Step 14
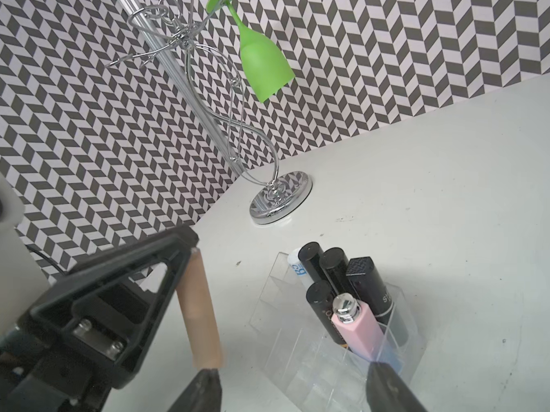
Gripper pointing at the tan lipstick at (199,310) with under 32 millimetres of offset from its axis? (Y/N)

N.

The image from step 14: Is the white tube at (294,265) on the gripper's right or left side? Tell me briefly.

Right, I think.

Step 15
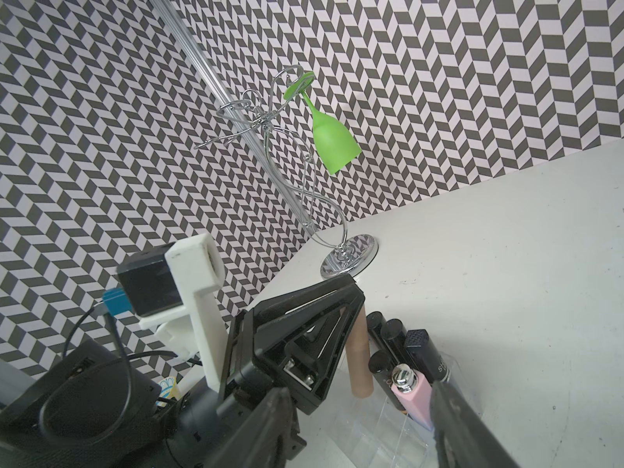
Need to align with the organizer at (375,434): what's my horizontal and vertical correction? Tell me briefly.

Shift it 28 millimetres to the right and 185 millimetres down.

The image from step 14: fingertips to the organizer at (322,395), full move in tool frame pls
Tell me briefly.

37 millimetres to the right, 147 millimetres down and 87 millimetres forward, gripper frame.

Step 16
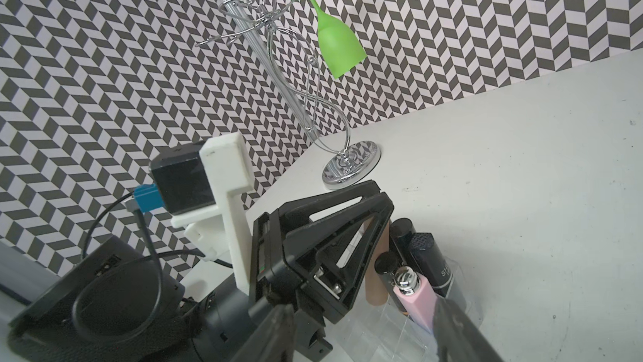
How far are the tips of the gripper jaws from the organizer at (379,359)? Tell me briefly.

191 millimetres, roughly.

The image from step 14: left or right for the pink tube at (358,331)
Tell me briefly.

Right, I think.

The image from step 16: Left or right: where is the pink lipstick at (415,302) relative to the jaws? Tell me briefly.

Right for the pink lipstick at (415,302).

